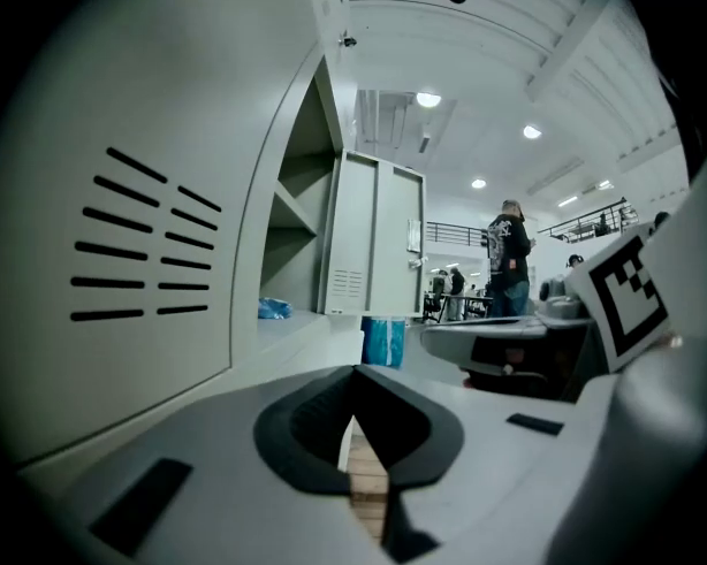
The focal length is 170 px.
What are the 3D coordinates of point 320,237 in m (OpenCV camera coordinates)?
(-0.083, -0.114, 0.428)

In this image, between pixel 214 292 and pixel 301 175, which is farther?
pixel 301 175

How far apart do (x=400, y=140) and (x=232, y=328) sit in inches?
213.75

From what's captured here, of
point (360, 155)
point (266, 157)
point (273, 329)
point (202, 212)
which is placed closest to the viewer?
point (202, 212)

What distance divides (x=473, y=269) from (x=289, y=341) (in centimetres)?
658.4

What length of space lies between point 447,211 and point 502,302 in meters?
5.13

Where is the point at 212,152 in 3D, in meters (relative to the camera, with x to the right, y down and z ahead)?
(-0.076, -0.071, 0.064)

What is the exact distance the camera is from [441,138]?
347.1 cm

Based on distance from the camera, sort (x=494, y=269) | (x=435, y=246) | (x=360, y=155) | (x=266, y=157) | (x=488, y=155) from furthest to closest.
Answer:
(x=435, y=246) → (x=488, y=155) → (x=494, y=269) → (x=360, y=155) → (x=266, y=157)

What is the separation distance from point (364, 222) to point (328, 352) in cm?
33.7

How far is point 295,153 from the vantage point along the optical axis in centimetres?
42.4

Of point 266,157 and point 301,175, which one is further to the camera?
point 301,175

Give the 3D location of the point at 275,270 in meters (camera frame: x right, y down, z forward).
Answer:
(-0.206, -0.031, 0.437)

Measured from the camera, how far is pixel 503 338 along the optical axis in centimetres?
9.1

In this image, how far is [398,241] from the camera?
44.0 cm

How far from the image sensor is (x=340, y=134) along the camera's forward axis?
1.099 feet

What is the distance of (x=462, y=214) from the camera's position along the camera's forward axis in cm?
524.5

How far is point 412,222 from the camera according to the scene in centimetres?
45.3

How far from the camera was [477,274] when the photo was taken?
5219 millimetres

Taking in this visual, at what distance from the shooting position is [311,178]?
17.28 inches

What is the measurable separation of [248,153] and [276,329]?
0.19 m

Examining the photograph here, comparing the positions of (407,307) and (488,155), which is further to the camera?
(488,155)

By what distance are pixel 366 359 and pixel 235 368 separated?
5.229 feet
